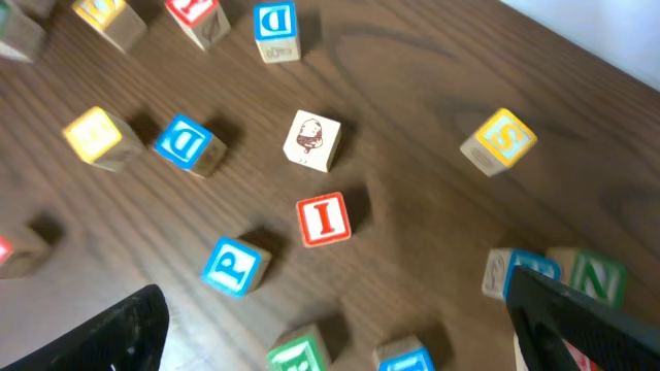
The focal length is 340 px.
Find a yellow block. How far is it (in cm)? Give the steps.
Pixel: (93, 134)
Edges: (73, 149), (111, 120)
Apparent span = sqrt((111 - 73)**2 + (149 - 120)**2) = 48 px
Physical span ~ 3.2 cm
Distance from the camera = focal length * physical span / apparent span = 340 * 3.2 / 48 = 22.7 cm
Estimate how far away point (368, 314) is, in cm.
22.7
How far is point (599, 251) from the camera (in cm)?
23.0
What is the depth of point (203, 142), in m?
0.223
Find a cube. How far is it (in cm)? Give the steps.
Pixel: (237, 264)
Edges: (223, 291), (247, 243)
Apparent span = sqrt((247 - 223)**2 + (291 - 243)**2) = 54 px
Physical span ~ 3.2 cm
Distance from the camera = focal length * physical span / apparent span = 340 * 3.2 / 54 = 20.1 cm
